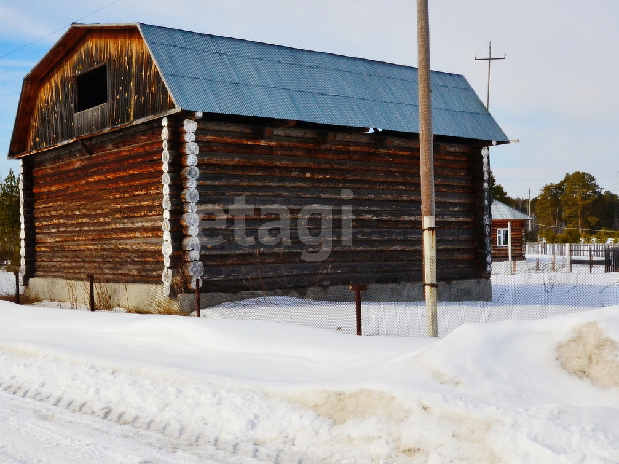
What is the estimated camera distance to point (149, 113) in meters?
13.3

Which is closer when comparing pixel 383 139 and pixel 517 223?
pixel 383 139

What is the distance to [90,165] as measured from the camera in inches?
619

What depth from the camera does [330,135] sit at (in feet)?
48.4

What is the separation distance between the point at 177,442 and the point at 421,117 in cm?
610

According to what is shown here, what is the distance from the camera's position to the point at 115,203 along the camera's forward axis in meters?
14.8

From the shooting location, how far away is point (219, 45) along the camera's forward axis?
46.8ft

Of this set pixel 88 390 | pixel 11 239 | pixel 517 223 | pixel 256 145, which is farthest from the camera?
pixel 517 223

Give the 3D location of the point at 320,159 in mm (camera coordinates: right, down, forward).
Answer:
(238, -1613, 14828)

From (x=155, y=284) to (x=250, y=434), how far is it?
8581 mm

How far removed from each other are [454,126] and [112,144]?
839 cm

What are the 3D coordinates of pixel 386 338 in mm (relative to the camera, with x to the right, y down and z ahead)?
(950, 1317, 8365)

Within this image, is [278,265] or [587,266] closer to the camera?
[278,265]

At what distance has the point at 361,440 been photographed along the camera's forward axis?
5120mm

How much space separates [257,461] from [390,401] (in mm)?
1229

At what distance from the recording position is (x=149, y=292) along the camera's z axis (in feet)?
44.8

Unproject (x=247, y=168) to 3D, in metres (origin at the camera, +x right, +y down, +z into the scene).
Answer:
(-1.29, -1.33, 13.79)

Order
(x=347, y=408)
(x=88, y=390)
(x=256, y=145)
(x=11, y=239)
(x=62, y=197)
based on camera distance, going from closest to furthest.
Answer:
(x=347, y=408) → (x=88, y=390) → (x=256, y=145) → (x=62, y=197) → (x=11, y=239)

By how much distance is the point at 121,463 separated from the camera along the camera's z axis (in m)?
4.71

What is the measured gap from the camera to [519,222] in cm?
4246

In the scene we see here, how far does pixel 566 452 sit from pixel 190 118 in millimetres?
9984

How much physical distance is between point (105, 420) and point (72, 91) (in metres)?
11.8

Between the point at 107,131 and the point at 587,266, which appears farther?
the point at 587,266
